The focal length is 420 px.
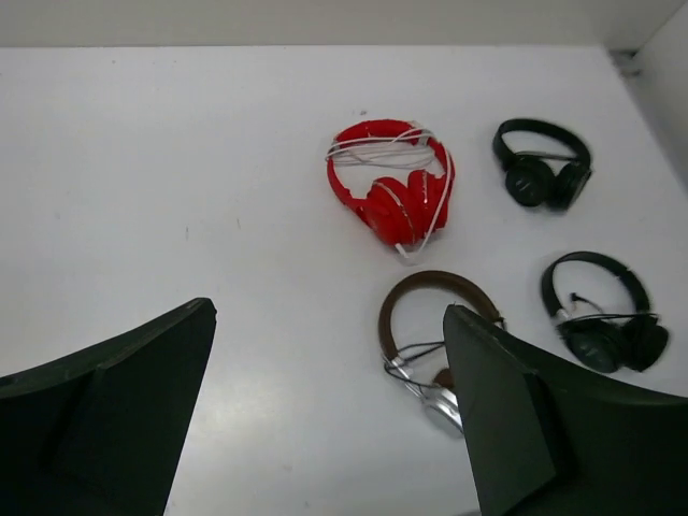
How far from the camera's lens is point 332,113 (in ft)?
2.098

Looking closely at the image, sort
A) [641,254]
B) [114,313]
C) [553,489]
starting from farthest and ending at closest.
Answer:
[641,254], [114,313], [553,489]

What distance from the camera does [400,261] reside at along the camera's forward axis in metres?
0.560

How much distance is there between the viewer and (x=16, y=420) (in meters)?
0.061

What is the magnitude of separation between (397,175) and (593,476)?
0.573 m

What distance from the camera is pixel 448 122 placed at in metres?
0.672

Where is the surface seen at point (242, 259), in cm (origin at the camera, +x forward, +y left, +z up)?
(52.5, 12.6, 0.3)

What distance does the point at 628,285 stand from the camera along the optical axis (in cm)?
59.7

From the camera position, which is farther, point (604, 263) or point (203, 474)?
point (604, 263)

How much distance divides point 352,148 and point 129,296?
1.162 ft

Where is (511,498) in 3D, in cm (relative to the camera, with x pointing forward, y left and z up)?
(8.9, -3.6, -5.0)

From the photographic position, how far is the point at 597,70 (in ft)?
2.574

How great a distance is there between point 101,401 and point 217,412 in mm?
405

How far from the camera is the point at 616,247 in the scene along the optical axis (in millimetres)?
627

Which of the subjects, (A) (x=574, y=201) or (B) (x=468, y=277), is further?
(A) (x=574, y=201)

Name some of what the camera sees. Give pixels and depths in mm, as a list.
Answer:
- headphones (430, 280): 546 mm

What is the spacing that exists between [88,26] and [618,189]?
83.5cm

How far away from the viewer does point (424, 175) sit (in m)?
0.532
